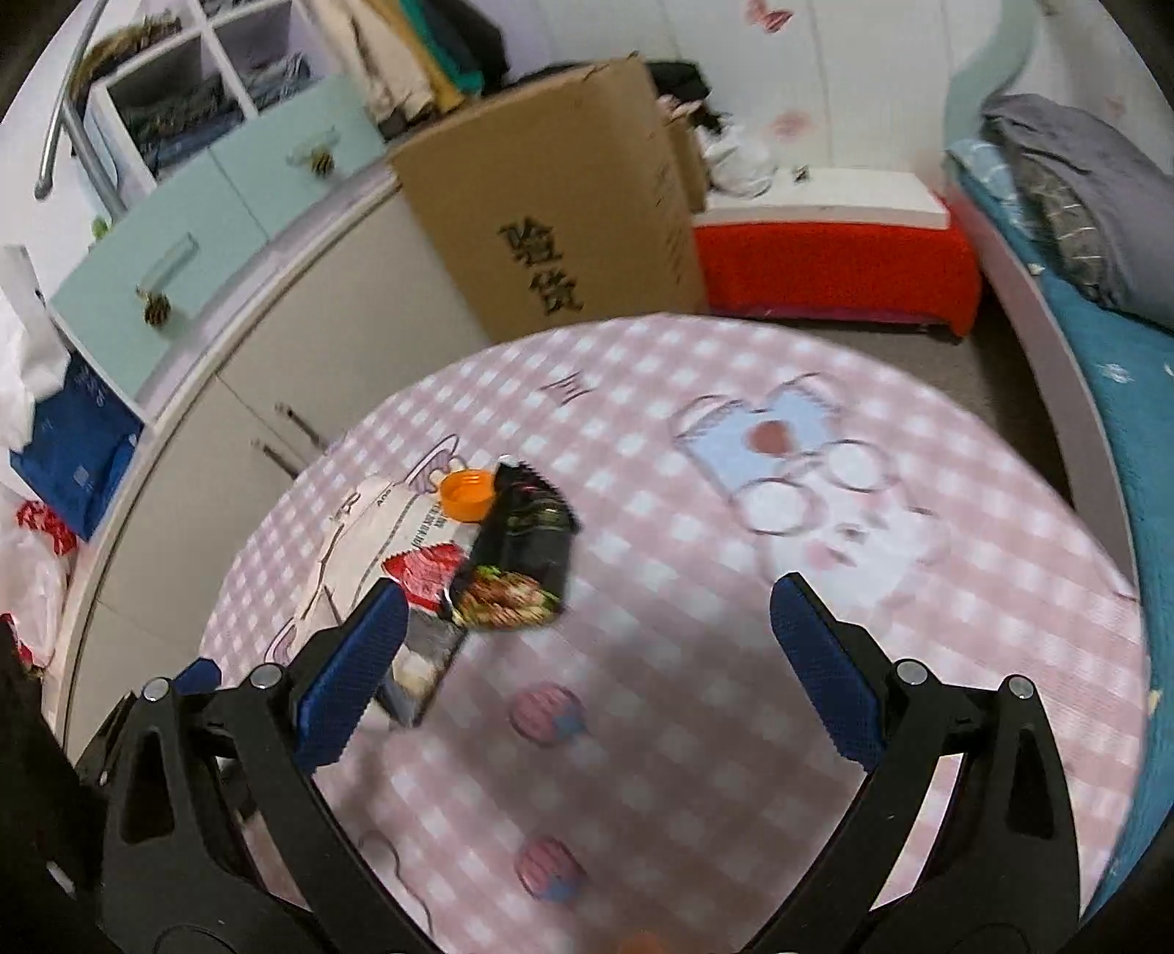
Which direction, left or right, would you tug the red-sided low platform to get it farther from the middle of the image?
Right
A list of the two items meant to run from left to right was accidentally written right to left. Which item heads that mistaken list, the red-sided low platform or the black snack wrapper?
The red-sided low platform
